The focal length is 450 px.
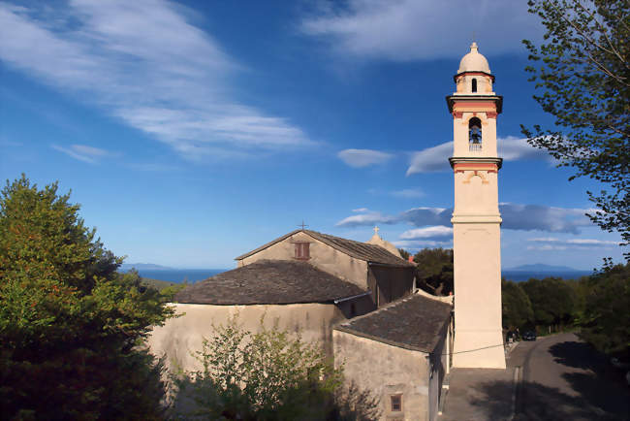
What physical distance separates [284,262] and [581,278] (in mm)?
51453

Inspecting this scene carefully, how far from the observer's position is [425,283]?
1842 inches

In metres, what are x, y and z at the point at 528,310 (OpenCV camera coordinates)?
(20.03, 9.40, 42.47)

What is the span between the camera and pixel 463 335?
85.2 feet

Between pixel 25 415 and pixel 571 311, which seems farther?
pixel 571 311

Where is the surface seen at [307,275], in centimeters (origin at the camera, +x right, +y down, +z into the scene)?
(-34, 308, 2133)

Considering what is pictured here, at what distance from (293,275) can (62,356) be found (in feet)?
35.8

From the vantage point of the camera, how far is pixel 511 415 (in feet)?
61.1

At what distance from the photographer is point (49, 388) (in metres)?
9.96

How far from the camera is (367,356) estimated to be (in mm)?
16984

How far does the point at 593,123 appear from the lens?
36.1ft

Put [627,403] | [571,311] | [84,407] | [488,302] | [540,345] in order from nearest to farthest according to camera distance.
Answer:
[84,407]
[627,403]
[488,302]
[540,345]
[571,311]

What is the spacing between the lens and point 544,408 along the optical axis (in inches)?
778

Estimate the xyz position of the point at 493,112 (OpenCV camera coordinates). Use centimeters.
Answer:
(1042, -573, 2639)

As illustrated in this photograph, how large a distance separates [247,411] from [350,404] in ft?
25.3

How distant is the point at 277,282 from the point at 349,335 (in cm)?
391

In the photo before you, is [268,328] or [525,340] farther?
[525,340]

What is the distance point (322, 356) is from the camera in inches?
655

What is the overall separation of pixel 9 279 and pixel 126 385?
4740 mm

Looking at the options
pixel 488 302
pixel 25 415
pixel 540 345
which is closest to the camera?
pixel 25 415

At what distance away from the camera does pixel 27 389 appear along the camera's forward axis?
9680 mm

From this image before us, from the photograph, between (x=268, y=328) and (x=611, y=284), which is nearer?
(x=268, y=328)

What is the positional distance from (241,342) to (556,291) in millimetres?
42409
